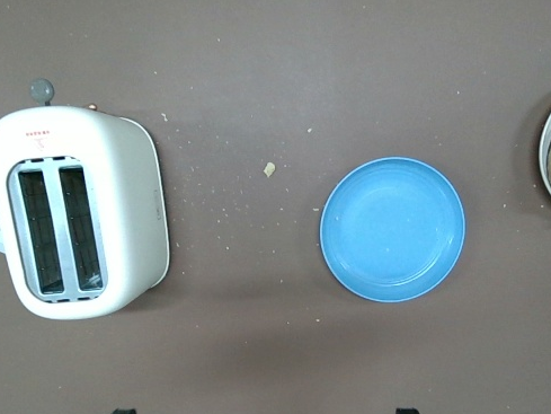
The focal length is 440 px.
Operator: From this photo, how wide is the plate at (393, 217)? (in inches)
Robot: I'd say 7.8 inches.
